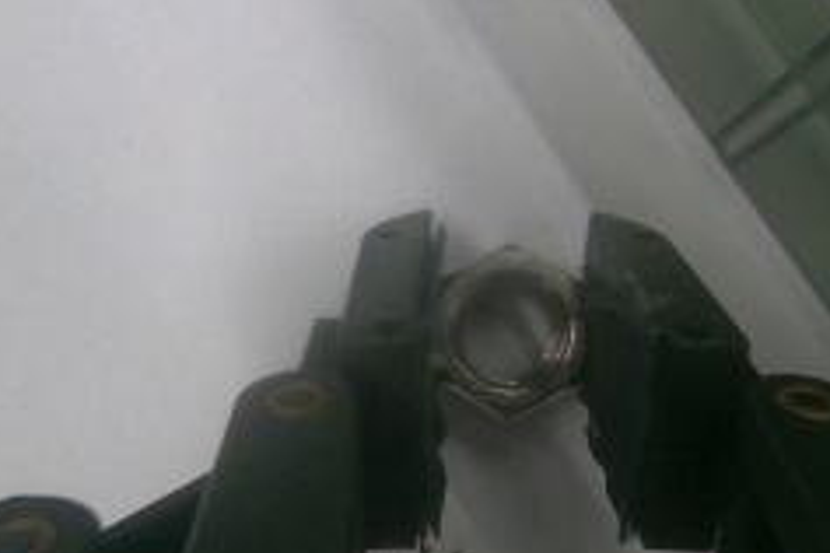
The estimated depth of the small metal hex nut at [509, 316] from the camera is 0.093 meters.
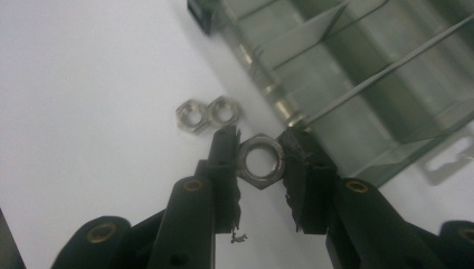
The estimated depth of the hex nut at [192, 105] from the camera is 0.168 meters.
